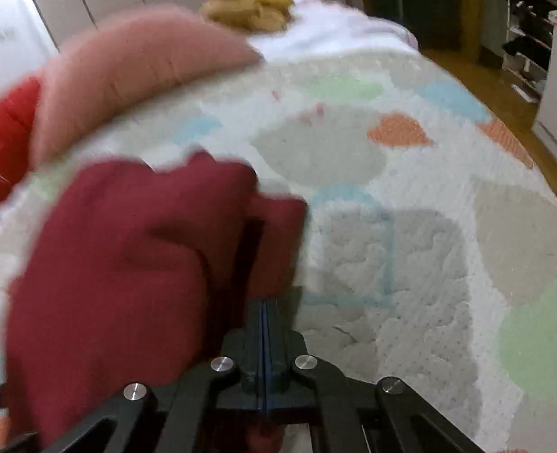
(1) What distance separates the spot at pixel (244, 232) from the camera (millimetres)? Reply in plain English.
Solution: Measured from the camera, the spot at pixel (244, 232) is 147 millimetres away.
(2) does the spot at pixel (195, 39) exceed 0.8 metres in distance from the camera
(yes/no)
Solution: No.
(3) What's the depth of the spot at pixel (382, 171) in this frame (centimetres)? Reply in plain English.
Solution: The spot at pixel (382, 171) lies at roughly 19.4 centimetres from the camera.
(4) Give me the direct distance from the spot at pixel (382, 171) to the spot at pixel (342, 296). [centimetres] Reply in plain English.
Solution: The spot at pixel (382, 171) and the spot at pixel (342, 296) sit about 10.1 centimetres from each other.
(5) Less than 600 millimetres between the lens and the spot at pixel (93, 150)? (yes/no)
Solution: Yes.
